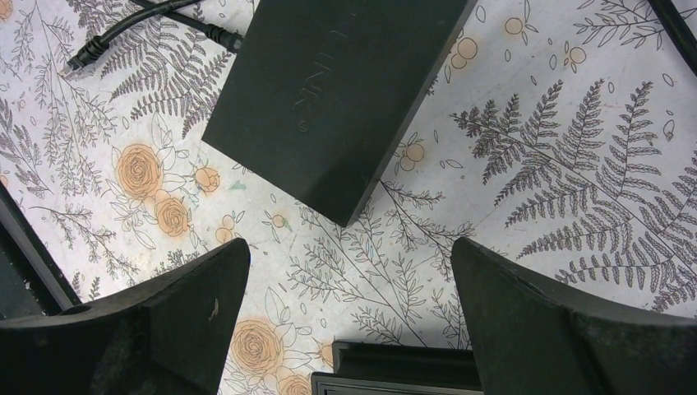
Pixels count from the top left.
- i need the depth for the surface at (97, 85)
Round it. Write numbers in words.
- ten inches
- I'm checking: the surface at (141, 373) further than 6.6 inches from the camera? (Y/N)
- N
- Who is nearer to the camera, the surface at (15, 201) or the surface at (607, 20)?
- the surface at (607, 20)
